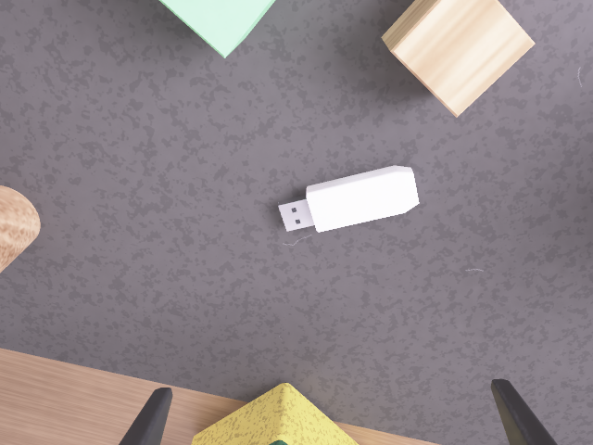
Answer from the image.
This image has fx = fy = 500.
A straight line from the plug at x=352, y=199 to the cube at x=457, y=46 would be 6.8 centimeters long.
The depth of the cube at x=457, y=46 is 14.2 centimeters.
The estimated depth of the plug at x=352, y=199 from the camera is 18.9 centimeters.
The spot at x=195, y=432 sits 26.8 centimeters from the camera.
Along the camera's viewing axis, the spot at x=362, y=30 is 16.8 centimeters out.
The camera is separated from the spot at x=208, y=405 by 25.8 centimeters.
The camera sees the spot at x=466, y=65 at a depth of 14.4 centimeters.
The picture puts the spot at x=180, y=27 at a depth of 17.2 centimeters.
